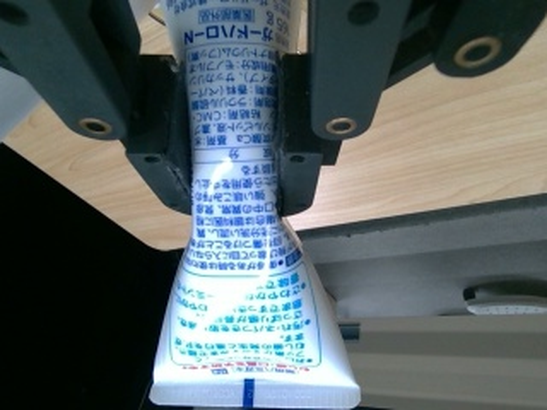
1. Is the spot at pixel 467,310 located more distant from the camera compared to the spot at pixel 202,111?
yes
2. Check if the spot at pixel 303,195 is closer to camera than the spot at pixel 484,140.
yes
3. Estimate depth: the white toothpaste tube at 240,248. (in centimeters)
9.3 cm
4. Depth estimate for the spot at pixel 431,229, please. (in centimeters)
128.1 cm
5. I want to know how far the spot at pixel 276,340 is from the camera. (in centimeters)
9.8 cm
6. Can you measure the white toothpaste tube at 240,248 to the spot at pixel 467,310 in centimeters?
190.4 cm
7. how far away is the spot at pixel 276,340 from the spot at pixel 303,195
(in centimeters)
3.9 cm
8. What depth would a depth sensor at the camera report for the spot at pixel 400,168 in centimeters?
32.2 cm
